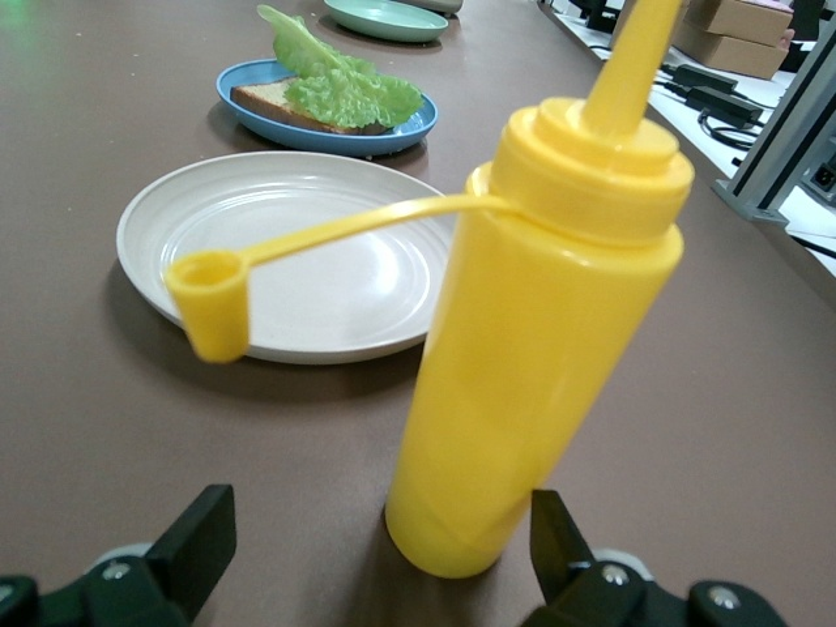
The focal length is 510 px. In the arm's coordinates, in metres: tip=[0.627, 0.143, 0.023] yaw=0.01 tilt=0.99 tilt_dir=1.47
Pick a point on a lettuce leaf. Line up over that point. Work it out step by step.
Lettuce leaf: at (341, 90)
Spot straight below the gripper: (387, 499)
Error right in the picture ≈ -0.054 m
Error up in the picture ≈ 0.364 m
Picture right, in the arm's axes = (cos(yaw), sin(yaw)) = (cos(0.01), sin(0.01)) = (1.000, 0.010)
Picture up, in the arm's axes = (-sin(yaw), cos(yaw)) = (-0.010, 1.000)
Move = error right × picture right + error up × picture up = -0.054 × (1.000, 0.010) + 0.364 × (-0.010, 1.000) = (-0.058, 0.363) m
Goal = tip + move = (0.627, 0.143) + (-0.058, 0.363) = (0.569, 0.506) m
Length of the move = √((-0.058)² + 0.363²) = 0.368 m
Lined up already (within 0.02 m)? 0.368 ≥ 0.02, so no
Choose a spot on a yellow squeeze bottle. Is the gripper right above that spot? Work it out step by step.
Yellow squeeze bottle: at (553, 281)
Spot straight below the gripper: (387, 499)
Error right in the picture ≈ 0.018 m
Error up in the picture ≈ -0.011 m, after correcting for the viewing angle (in raw pixels, the point is above the landing spot)
Picture right, in the arm's axes = (cos(yaw), sin(yaw)) = (cos(0.01), sin(0.01)) = (1.000, 0.010)
Picture up, in the arm's axes = (-sin(yaw), cos(yaw)) = (-0.010, 1.000)
Move = error right × picture right + error up × picture up = 0.018 × (1.000, 0.010) + (-0.011) × (-0.010, 1.000) = (0.018, -0.011) m
Goal = tip + move = (0.627, 0.143) + (0.018, -0.011) = (0.645, 0.132) m
Length of the move = √(0.018² + (-0.011)²) = 0.021 m
Lined up (within 0.02 m)? 0.021 ≥ 0.02, so no
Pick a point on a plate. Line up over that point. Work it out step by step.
Plate: at (353, 299)
Spot straight below the gripper: (387, 499)
Error right in the picture ≈ -0.021 m
Error up in the picture ≈ 0.126 m
Picture right, in the arm's axes = (cos(yaw), sin(yaw)) = (cos(0.01), sin(0.01)) = (1.000, 0.010)
Picture up, in the arm's axes = (-sin(yaw), cos(yaw)) = (-0.010, 1.000)
Move = error right × picture right + error up × picture up = -0.021 × (1.000, 0.010) + 0.126 × (-0.010, 1.000) = (-0.022, 0.126) m
Goal = tip + move = (0.627, 0.143) + (-0.022, 0.126) = (0.605, 0.269) m
Length of the move = √((-0.022)² + 0.126²) = 0.128 m
Lined up already (within 0.02 m)? 0.128 ≥ 0.02, so no
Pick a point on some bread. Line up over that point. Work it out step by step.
Bread: at (263, 98)
Spot straight below the gripper: (387, 499)
Error right in the picture ≈ -0.118 m
Error up in the picture ≈ 0.357 m
Picture right, in the arm's axes = (cos(yaw), sin(yaw)) = (cos(0.01), sin(0.01)) = (1.000, 0.010)
Picture up, in the arm's axes = (-sin(yaw), cos(yaw)) = (-0.010, 1.000)
Move = error right × picture right + error up × picture up = -0.118 × (1.000, 0.010) + 0.357 × (-0.010, 1.000) = (-0.122, 0.356) m
Goal = tip + move = (0.627, 0.143) + (-0.122, 0.356) = (0.505, 0.499) m
Length of the move = √((-0.122)² + 0.356²) = 0.376 m
Lined up already (within 0.02 m)? 0.376 ≥ 0.02, so no
